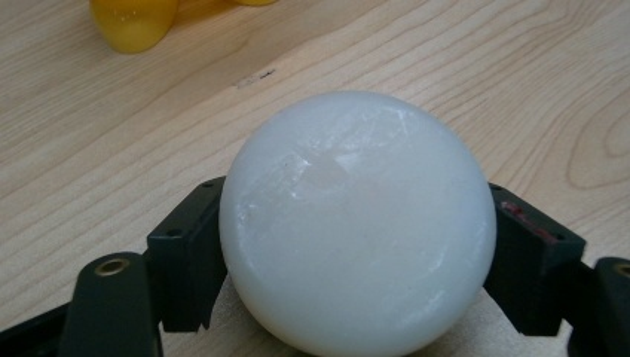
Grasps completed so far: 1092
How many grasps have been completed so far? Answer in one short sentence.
So far, 1092 grasps have been completed.

From where this photo was taken, how far away is the spot at (x=153, y=122)? [cm] Digits only.
13

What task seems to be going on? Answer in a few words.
Gripping a white rounded object

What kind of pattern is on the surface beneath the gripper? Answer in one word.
Woodgrain

Is the white ball seen at (x=357, y=223) nearer to the camera than the spot at (x=559, y=173), or the other way round?
white ball seen at (x=357, y=223)

What's the distance from my viewpoint to the spot at (x=278, y=29)? [cm] Digits only.
15

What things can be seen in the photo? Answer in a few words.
White rounded object, black gripper, yellow object, wooden surface

